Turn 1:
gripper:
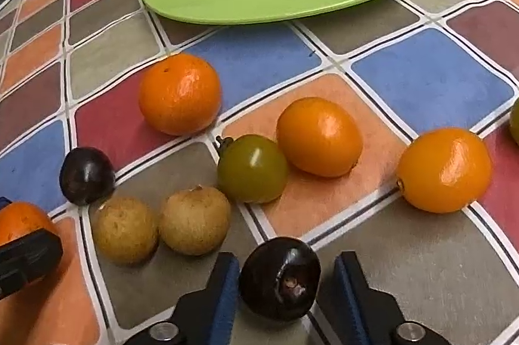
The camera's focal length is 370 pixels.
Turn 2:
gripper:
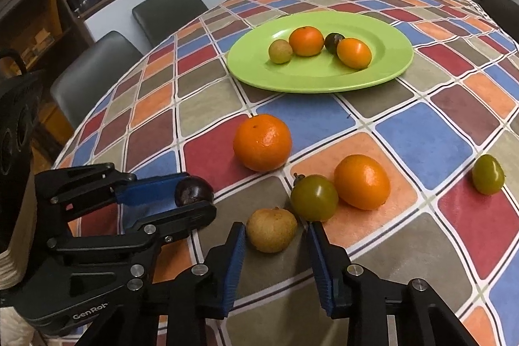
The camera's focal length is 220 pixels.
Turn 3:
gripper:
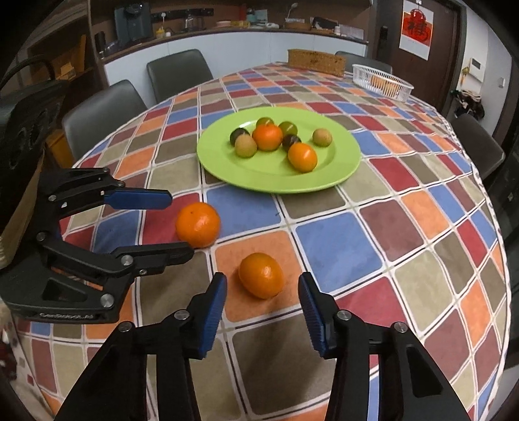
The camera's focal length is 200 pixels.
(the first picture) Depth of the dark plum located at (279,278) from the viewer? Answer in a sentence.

Its depth is about 112mm.

